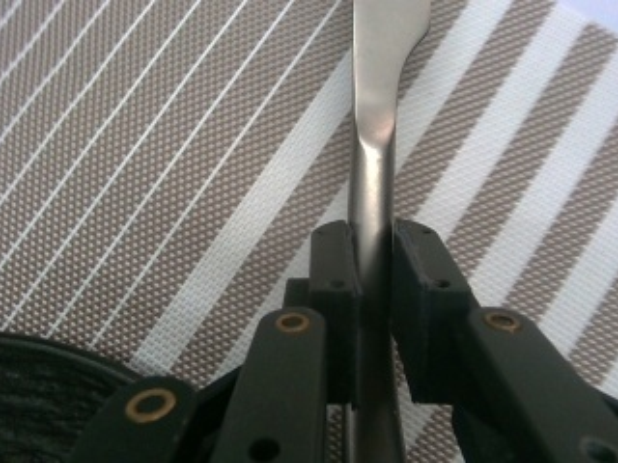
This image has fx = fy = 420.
**Estimate the camera's range to the striped placemat at (x=118, y=145). Report lengths in metres. Roughly is fine. Leave out the unit.**
0.13

**Which sits further from the lens, pixel (x=308, y=20) or pixel (x=460, y=342)?**
pixel (x=308, y=20)

**depth from camera for pixel (x=485, y=188)
Report lengths in metres. Roughly is fine. Leave out the unit.**
0.12

